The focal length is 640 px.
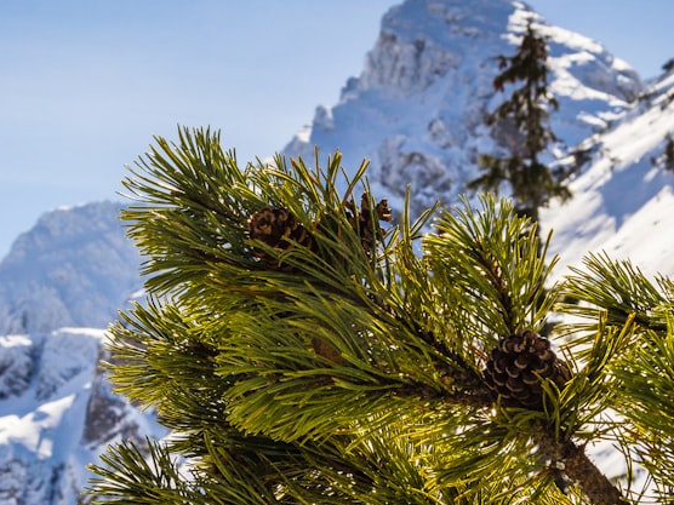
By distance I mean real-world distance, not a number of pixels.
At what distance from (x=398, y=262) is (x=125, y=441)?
3.17 feet

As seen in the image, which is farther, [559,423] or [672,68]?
[672,68]

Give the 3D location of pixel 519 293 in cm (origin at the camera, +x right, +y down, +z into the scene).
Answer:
(39, 9, 137)

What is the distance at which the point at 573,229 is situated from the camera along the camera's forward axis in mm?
38898

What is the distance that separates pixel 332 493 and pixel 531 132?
45.0 ft

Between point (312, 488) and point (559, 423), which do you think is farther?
point (312, 488)

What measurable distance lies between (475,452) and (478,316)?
0.29 meters

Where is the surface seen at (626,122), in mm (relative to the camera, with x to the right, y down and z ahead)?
(28495, -12834, 63550)

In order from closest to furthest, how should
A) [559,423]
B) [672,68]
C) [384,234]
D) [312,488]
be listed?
[559,423] < [384,234] < [312,488] < [672,68]

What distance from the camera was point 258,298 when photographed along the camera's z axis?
4.59 feet

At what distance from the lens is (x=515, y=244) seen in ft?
4.66

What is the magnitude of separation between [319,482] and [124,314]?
2.41 ft

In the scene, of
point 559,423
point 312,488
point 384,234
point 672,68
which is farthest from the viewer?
point 672,68

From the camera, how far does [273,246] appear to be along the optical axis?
141 centimetres

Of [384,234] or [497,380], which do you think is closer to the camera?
[497,380]

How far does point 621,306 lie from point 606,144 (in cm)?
6138

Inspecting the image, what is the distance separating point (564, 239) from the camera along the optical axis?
38.3 metres

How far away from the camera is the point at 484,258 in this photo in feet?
4.56

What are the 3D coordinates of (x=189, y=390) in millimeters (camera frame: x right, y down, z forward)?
(-424, 396, 1817)

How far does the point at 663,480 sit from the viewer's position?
1.29 m

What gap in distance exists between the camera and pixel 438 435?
55.7 inches

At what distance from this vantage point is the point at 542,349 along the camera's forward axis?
1271 millimetres

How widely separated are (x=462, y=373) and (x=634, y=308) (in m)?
0.64
